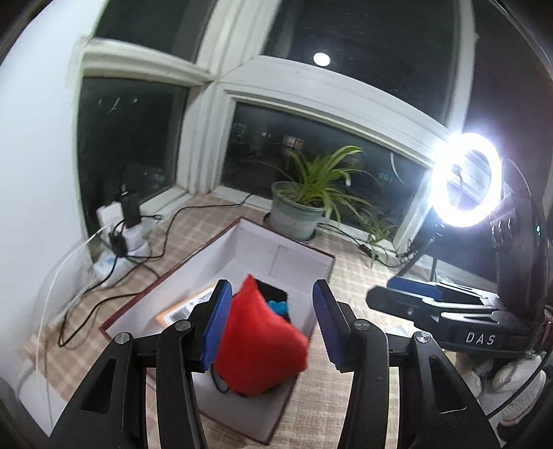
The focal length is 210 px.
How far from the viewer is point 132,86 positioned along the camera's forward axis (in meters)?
0.27

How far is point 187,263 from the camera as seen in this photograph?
264 mm

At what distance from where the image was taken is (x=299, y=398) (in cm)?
21.6

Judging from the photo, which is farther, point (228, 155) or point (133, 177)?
point (228, 155)

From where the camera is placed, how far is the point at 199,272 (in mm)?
310

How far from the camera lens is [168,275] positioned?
0.23m

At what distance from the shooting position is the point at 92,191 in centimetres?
27.7

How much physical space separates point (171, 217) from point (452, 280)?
3.197ft

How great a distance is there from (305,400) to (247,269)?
0.27m

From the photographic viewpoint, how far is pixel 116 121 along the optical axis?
0.28m

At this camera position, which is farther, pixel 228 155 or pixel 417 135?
pixel 228 155

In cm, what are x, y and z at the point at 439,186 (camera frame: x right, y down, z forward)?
(40.2, -10.5, 39.0)

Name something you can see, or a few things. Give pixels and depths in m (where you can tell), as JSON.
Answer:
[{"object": "red soft cloth", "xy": [259, 341]}, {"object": "potted plant", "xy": [300, 207], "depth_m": 0.466}, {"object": "orange-edged label", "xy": [186, 311]}, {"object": "bright ring light", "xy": [466, 182]}, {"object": "dark red box", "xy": [180, 272], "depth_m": 0.253}]

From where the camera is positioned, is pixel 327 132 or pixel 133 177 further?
pixel 327 132

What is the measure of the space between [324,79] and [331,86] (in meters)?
0.03

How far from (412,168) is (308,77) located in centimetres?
40.2

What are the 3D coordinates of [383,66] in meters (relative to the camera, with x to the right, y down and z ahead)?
(0.303, -0.444, 0.392)

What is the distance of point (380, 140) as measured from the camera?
48.8 centimetres
